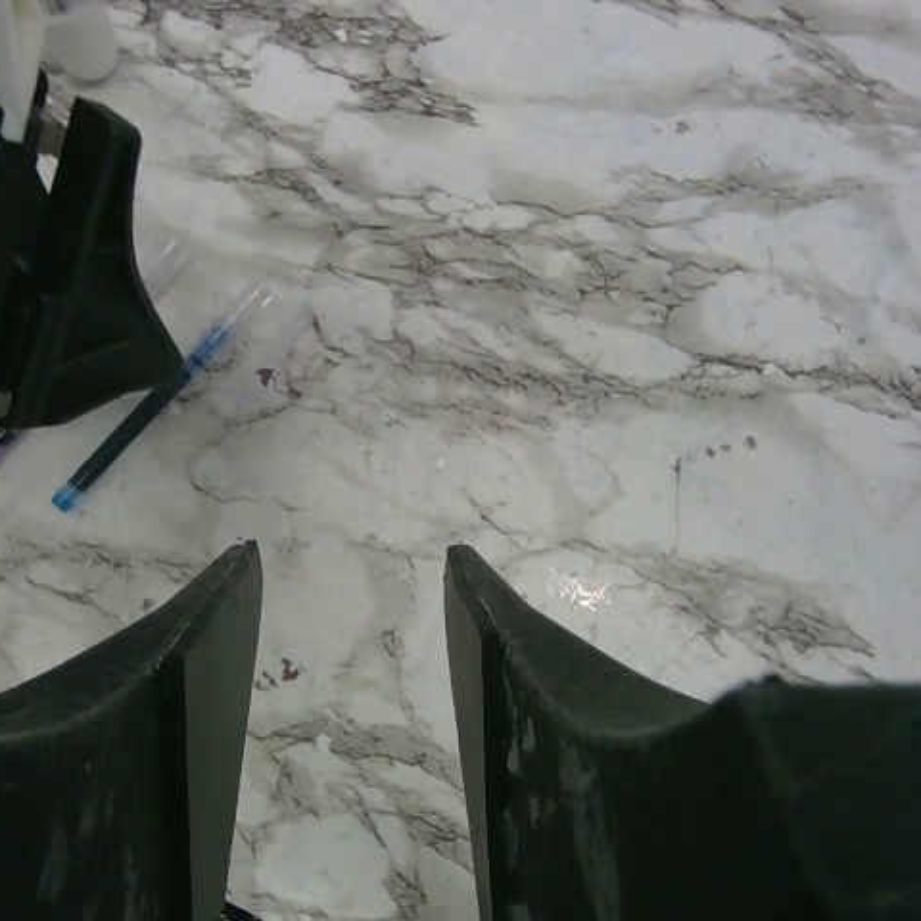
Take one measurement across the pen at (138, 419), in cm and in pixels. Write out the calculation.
True size ~ 14.0 cm
Opposite edges: (56, 505), (265, 288)
Apparent size = sqrt((265 - 56)**2 + (505 - 288)**2) = 301 px
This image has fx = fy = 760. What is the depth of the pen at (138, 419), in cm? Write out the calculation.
Depth = focal length * true size / apparent size = 760 * 14.0 / 301 = 35.3 cm
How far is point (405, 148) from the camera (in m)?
0.38
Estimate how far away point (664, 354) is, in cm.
35.1
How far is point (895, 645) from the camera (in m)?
0.32
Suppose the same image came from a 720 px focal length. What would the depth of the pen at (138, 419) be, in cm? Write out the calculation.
Depth = focal length * true size / apparent size = 720 * 14.0 / 301 = 33.5 cm
